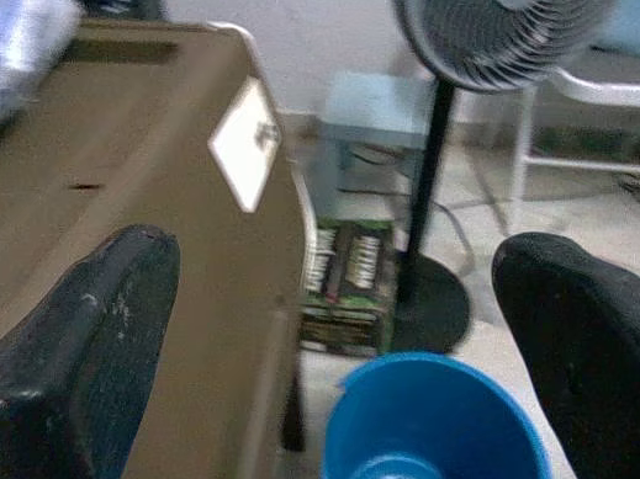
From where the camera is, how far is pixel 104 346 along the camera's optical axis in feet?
0.21

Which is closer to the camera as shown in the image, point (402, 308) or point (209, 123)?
point (209, 123)

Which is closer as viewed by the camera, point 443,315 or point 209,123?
point 209,123

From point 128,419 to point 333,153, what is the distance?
3.580ft

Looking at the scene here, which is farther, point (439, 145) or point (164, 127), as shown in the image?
point (439, 145)

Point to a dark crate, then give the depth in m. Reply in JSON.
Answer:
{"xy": [345, 285], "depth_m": 0.905}

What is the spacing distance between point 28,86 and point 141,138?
103 mm

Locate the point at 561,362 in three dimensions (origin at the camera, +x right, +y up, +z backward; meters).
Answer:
(0.038, -0.019, -0.080)

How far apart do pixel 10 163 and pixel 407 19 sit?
0.46m

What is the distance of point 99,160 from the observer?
22.9 cm

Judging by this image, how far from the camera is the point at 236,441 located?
0.844ft

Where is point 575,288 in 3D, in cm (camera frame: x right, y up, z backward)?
(3.8, -0.7, -7.6)

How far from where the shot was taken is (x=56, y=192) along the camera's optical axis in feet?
0.71

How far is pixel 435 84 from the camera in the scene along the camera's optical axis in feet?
2.44

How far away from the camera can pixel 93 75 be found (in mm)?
313

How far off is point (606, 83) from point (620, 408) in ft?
3.63

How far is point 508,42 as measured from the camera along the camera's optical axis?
0.60 metres

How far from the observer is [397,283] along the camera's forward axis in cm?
101.2
